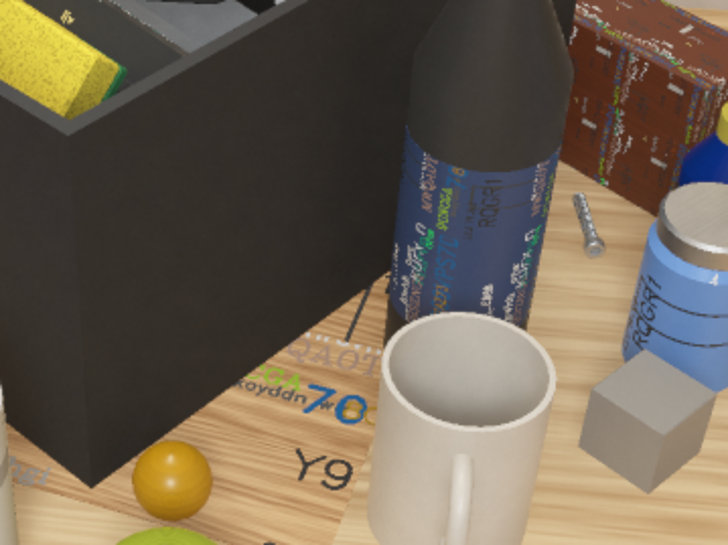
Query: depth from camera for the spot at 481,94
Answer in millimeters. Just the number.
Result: 737
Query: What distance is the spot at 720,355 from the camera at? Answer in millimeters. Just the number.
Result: 847
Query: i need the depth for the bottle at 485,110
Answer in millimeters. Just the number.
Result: 739
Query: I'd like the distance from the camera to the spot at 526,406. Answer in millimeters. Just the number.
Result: 767
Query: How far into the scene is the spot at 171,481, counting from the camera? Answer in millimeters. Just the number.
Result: 750
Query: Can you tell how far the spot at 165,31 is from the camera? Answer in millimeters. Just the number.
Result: 1023
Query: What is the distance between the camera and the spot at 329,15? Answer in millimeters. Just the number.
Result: 758
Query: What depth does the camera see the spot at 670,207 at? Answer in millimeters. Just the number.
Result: 826
